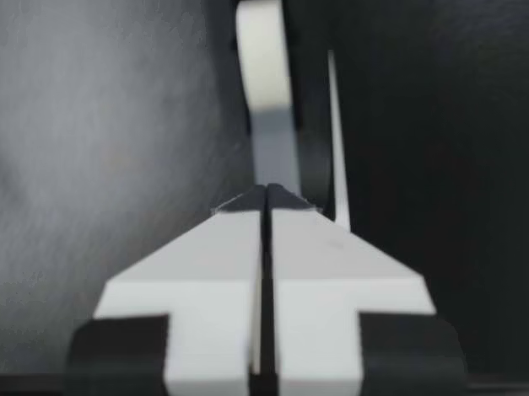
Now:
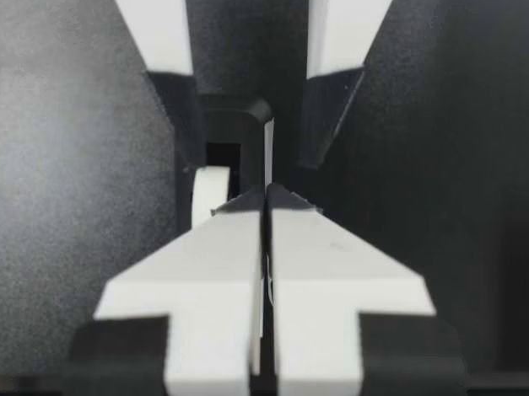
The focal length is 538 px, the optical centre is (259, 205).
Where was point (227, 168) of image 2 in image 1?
[276, 3]
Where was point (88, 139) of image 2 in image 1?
[105, 16]
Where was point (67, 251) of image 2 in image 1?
[96, 158]
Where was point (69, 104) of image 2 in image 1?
out of view
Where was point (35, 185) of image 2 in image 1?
[51, 82]
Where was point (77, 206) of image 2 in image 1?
[101, 101]
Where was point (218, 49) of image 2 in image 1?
out of view
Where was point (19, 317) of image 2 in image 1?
[52, 246]
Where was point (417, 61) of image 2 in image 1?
out of view
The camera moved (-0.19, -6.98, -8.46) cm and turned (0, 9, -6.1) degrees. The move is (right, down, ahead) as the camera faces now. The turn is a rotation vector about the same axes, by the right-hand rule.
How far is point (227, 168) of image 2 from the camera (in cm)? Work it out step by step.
In image 1: (276, 3)
Lens distortion: small
Without the rotation = (276, 3) rotated by (0, -9, 6.1) degrees = (213, 1)
Disparity in y = 1 − 168 = -167 px
Pixels from centre = 1 − 205 = -204 px
Depth = (focal length × move down − pixels from centre × move ahead) / disparity = (538 × (-6.98) − (-204) × (-8.46)) / (-167) = (-3755.24 − 1725.84) / (-167) = -5481.08 / (-167) = 32.8 cm
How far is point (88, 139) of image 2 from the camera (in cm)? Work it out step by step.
In image 1: (105, 16)
Lens distortion: small
Without the rotation = (105, 16) rotated by (0, -9, 6.1) degrees = (31, -16)
Disparity in y = -16 − 139 = -155 px
Pixels from centre = -16 − 205 = -221 px
Depth = (focal length × move down − pixels from centre × move ahead) / disparity = (538 × (-6.98) − (-221) × (-8.46)) / (-155) = (-3755.24 − 1869.66) / (-155) = -5624.9 / (-155) = 36.3 cm
